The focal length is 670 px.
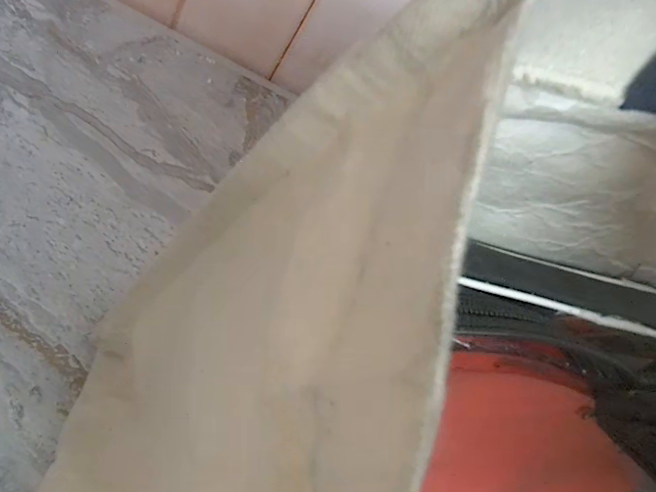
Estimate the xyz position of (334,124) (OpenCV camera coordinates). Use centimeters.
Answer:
(0.2, -2.3, 14.1)

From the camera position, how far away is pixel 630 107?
0.145m

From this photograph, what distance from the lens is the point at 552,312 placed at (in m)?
0.199

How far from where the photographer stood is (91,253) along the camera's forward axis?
333mm

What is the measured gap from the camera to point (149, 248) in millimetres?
349

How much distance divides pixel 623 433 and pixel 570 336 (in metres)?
0.030

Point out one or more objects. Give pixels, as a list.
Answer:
- canvas bag (238, 355)

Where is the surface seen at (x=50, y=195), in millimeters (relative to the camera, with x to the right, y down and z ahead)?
(-133, -21, 339)

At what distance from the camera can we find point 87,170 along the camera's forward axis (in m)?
0.357

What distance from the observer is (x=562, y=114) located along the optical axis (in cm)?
14.8

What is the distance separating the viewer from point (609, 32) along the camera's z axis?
0.125m

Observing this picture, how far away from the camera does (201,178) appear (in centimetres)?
38.9
